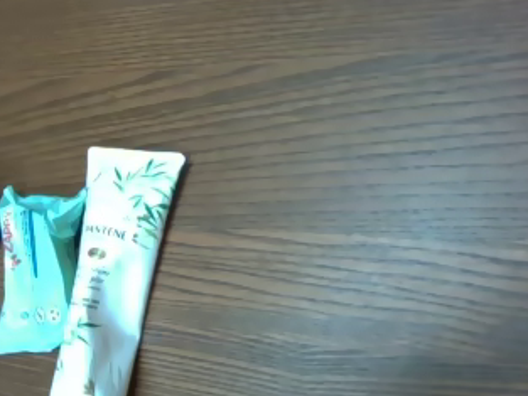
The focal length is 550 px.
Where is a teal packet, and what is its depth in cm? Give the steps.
Location: (37, 218)
Endpoints: (36, 351), (42, 196)
Apparent size = √((42 − 36)² + (351 − 196)²) = 155 px
Real size ≈ 11.6 cm
Depth = focal length × real size / apparent size = 550 × 11.6 / 155 = 41.2 cm
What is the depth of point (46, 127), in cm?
45.1
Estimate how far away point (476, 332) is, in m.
0.322
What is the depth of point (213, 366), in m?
0.375
